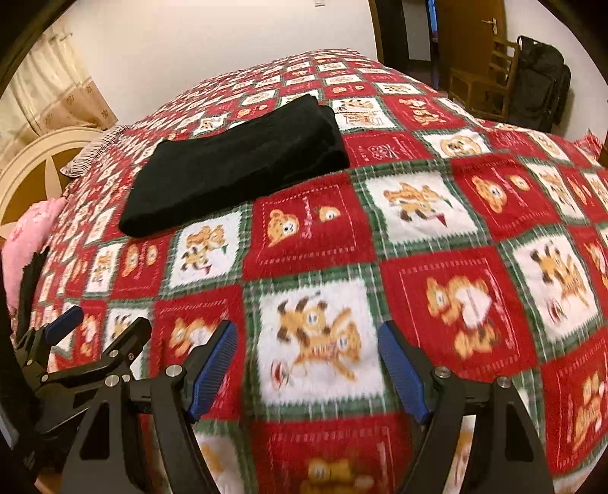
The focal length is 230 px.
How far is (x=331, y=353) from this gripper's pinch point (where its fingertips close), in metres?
0.022

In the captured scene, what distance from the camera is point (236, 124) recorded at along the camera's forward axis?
36.1 cm

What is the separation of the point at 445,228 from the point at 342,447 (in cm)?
16.3

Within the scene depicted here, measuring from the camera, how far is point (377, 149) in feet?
0.721

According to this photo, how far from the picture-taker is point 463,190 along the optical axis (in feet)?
0.549

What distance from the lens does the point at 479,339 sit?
4.25 inches

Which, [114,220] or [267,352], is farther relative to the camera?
[114,220]

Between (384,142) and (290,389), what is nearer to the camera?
(290,389)

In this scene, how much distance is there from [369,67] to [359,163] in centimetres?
53.3

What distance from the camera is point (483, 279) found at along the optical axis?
12.5 cm

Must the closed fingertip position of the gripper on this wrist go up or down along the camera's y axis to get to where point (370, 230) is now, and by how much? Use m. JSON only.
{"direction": "up", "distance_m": 0.059}

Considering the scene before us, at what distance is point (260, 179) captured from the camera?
20.4 centimetres

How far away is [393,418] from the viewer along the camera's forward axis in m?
0.101

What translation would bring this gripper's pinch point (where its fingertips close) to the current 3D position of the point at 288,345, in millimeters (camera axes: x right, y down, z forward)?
(-12, 15, 9)

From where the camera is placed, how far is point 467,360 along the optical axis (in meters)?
0.104

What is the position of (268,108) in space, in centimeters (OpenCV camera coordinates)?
(-7.2, -29.1, 37.2)

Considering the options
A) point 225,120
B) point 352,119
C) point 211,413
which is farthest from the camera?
point 225,120

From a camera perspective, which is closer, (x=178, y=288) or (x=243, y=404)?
(x=243, y=404)

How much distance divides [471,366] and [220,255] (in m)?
0.203

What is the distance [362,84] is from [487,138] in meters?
0.295

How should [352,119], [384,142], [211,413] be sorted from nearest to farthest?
[211,413], [384,142], [352,119]

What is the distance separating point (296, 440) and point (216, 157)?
0.271 metres

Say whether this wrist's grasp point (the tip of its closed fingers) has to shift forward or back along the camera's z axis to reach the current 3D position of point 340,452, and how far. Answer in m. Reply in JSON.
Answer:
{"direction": "back", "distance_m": 0.032}

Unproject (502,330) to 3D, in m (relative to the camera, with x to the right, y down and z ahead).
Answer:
(0.125, 0.044, 0.105)

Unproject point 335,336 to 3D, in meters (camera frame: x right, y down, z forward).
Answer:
(0.017, 0.045, 0.134)

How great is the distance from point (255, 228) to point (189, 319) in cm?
9.5

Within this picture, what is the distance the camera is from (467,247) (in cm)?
14.1
